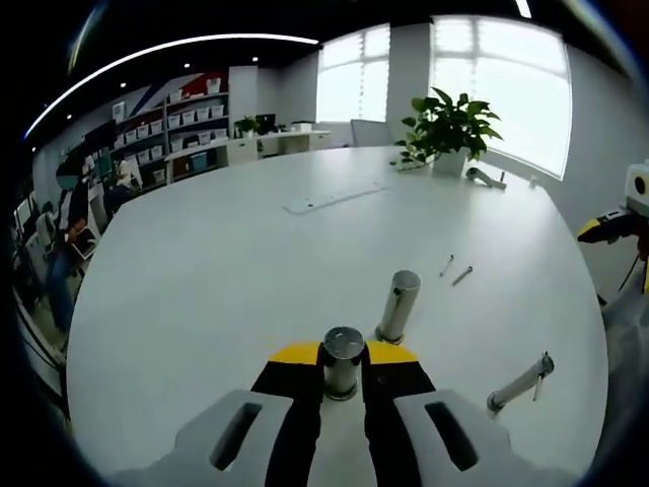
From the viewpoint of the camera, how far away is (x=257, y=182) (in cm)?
53.2

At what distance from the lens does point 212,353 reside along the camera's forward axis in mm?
142

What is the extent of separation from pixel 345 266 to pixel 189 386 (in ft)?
0.67

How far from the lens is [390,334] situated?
0.16 meters

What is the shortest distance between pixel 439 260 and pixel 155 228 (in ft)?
1.67

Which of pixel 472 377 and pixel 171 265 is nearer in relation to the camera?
pixel 472 377

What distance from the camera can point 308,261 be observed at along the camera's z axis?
256 millimetres

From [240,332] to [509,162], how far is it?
2.59 metres

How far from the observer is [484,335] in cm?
16.3

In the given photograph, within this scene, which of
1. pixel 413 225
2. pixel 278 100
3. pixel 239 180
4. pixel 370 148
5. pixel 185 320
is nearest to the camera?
pixel 185 320

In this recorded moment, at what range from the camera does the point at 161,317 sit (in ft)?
0.53

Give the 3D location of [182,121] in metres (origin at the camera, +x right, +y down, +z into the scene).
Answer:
(-3.385, -2.739, 3.092)

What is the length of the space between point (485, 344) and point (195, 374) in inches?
10.05

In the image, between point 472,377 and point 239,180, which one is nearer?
point 472,377

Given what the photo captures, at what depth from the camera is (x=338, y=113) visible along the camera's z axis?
3.40m

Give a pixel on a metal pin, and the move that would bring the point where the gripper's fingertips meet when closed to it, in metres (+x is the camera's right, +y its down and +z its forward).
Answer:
(344, 346), offset (-0.001, -0.011, -0.018)

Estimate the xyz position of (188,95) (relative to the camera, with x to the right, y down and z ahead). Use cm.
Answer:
(-324.0, -327.1, 285.8)

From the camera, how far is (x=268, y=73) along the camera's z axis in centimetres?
398.1
